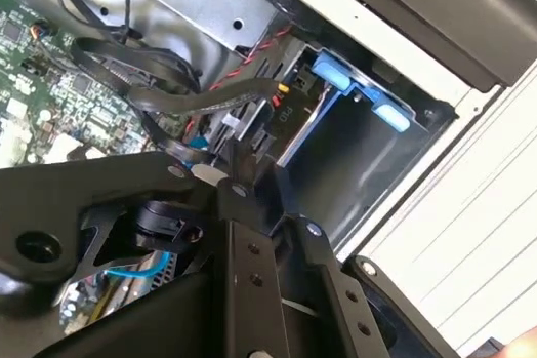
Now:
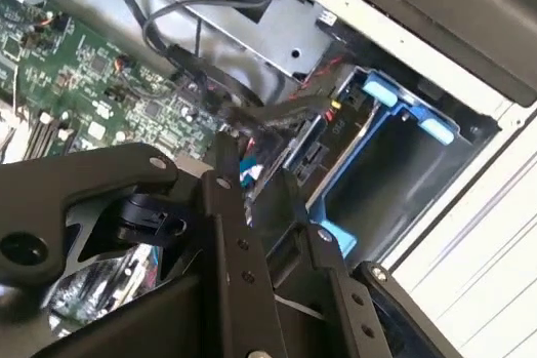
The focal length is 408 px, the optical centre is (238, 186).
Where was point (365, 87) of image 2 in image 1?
[315, 68]
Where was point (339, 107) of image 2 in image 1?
[287, 91]
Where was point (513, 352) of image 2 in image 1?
[453, 315]
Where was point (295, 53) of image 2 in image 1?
[237, 24]
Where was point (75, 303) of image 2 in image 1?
hidden
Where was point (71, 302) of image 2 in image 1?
hidden
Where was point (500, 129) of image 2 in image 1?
[457, 116]
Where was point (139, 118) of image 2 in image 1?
[66, 94]
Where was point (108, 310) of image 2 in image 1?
hidden
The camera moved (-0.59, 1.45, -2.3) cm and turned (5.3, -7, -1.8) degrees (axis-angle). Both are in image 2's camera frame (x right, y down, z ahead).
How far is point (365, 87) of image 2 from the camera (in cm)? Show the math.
Match in image 1: (315, 68)
Lens distortion: small
With the camera's turn undone = (315, 68) rotated by (-5.3, 7, 1.8) degrees = (369, 108)
Disparity in y = 108 - 87 = 21 px
Pixels from centre = 108 - 186 = -78 px
Depth = (focal length * move down - pixels from centre * move ahead) / disparity = (408 * 1.45 - (-78) * (-2.3)) / 21 = (591.6 - 179.4) / 21 = 412.2 / 21 = 19.6 cm
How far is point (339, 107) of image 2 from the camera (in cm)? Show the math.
Match in image 1: (287, 91)
Lens distortion: small
With the camera's turn undone = (287, 91) rotated by (-5.3, 7, 1.8) degrees = (340, 131)
Disparity in y = 131 - 107 = 24 px
Pixels from centre = 131 - 186 = -55 px
Depth = (focal length * move down - pixels from centre * move ahead) / disparity = (408 * 1.45 - (-55) * (-2.3)) / 24 = (591.6 - 126.5) / 24 = 465.1 / 24 = 19.4 cm
